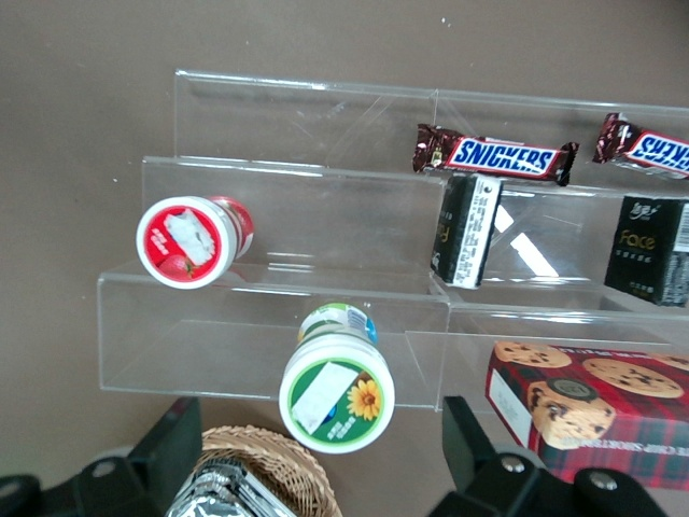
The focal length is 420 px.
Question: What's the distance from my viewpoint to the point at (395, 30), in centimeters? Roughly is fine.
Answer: 38 centimeters

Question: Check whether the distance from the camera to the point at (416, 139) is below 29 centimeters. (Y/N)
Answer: N

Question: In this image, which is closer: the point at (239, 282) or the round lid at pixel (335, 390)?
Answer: the round lid at pixel (335, 390)

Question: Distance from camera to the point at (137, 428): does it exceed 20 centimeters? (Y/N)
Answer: Y

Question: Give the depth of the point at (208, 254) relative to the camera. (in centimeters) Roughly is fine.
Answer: 24 centimeters

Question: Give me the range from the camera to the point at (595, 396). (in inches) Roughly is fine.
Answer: 8 inches

